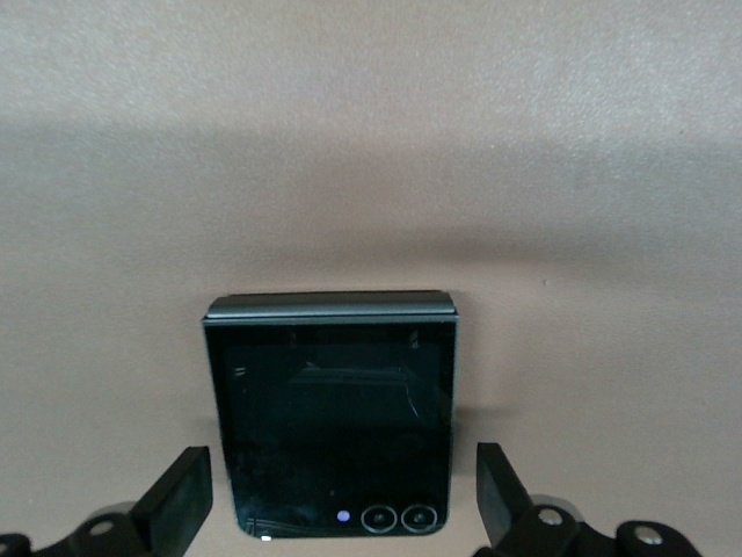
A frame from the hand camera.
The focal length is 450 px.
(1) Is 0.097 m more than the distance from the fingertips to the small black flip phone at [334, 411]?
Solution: Yes
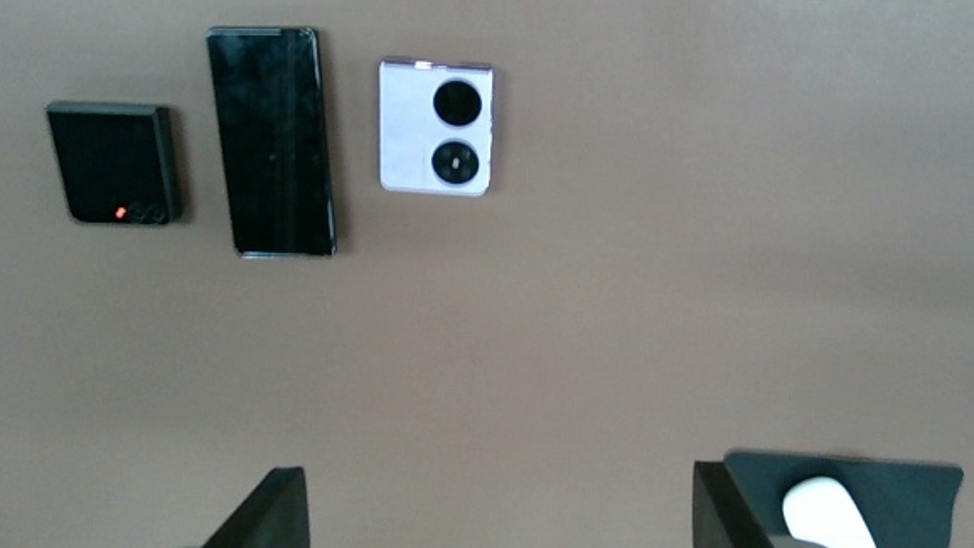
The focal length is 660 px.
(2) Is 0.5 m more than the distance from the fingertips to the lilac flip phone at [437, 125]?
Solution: Yes
